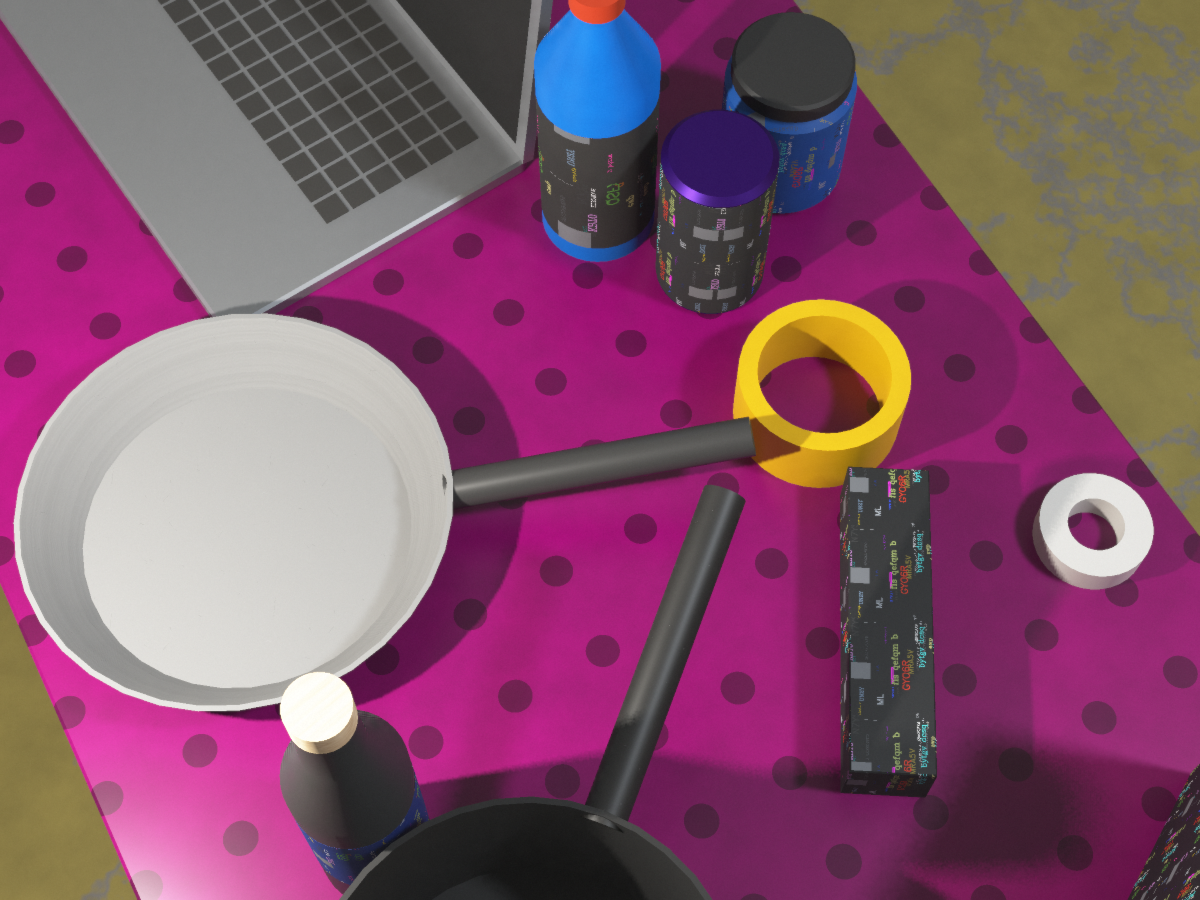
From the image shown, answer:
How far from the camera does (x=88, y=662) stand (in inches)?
38.11

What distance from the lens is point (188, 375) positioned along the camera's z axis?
1072 mm

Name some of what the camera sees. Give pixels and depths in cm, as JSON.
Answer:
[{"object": "bottle", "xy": [345, 777], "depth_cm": 80.0}]

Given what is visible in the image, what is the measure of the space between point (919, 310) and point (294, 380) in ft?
1.24

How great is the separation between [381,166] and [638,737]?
44.6 centimetres

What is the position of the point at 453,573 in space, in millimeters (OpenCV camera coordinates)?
(-83, 70, 1036)

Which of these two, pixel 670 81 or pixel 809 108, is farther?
pixel 670 81

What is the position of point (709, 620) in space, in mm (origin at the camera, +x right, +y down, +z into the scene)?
(61, 95, 1023)

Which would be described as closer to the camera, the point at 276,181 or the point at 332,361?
the point at 332,361

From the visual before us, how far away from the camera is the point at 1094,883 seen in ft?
3.14

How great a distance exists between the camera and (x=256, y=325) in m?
1.06

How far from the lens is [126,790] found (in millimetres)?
981

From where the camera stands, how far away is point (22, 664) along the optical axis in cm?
186.4

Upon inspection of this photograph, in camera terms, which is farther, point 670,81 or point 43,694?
point 43,694

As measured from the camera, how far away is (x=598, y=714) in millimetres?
999

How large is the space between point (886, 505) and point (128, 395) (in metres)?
0.44

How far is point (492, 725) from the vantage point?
1.00 m

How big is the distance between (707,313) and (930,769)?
0.31 m
